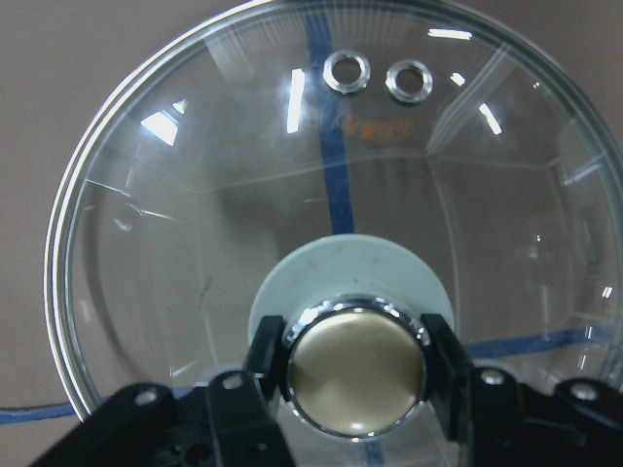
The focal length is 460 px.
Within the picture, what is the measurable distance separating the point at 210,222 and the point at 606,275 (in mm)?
180

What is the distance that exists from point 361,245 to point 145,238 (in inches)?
4.10

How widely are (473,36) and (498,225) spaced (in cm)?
7.9

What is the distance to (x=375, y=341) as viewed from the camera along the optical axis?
129mm

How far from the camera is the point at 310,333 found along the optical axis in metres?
0.129

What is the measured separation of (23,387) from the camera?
20.9 cm

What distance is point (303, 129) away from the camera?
194 millimetres

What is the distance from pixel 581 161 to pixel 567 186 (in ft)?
0.039

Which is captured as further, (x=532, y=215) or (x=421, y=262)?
(x=532, y=215)

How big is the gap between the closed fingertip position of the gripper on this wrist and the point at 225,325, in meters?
0.072

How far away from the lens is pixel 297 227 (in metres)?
0.201

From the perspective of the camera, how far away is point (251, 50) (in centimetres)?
18.3

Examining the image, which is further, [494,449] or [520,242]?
[520,242]

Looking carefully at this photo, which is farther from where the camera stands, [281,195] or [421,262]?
[281,195]

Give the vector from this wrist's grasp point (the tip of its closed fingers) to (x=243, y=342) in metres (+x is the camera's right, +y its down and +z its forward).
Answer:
(-0.046, 0.012, 0.049)

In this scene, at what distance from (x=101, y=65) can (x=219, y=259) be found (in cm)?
9.1

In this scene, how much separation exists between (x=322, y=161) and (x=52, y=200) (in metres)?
0.115

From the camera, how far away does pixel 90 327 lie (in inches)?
7.95

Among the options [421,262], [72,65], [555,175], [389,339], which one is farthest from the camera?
[555,175]

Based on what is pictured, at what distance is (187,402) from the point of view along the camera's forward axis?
104 mm

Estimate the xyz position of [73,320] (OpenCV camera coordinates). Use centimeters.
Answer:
(-10.5, 3.8, 19.4)

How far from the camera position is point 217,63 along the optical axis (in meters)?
0.184

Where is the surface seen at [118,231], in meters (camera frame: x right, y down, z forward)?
(-0.088, 0.000, 0.199)

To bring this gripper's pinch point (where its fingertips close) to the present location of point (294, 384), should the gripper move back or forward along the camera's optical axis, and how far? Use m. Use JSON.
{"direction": "back", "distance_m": 0.029}

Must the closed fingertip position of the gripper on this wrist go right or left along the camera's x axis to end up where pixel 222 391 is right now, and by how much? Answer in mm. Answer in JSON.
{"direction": "left", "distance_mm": 34}

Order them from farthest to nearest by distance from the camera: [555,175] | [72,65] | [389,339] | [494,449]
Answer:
1. [555,175]
2. [72,65]
3. [389,339]
4. [494,449]

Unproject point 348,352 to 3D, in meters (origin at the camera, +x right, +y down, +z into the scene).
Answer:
(0.008, 0.034, 0.129)
